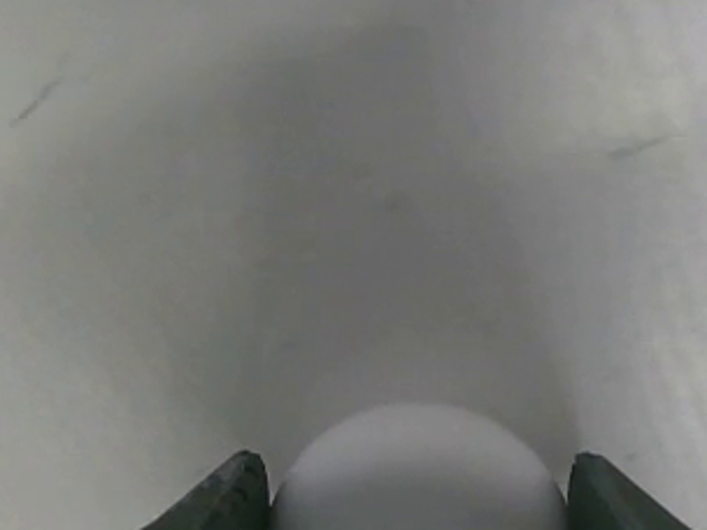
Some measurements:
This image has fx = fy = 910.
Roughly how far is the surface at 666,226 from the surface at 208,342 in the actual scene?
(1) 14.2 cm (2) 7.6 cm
2
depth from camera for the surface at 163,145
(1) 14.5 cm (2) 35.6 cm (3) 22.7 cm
1
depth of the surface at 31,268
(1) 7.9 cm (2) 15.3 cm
2
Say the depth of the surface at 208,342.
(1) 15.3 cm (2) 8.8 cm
1
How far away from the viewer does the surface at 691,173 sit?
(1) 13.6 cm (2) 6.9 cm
1
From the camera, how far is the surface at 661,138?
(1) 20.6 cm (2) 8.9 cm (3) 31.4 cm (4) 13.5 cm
4
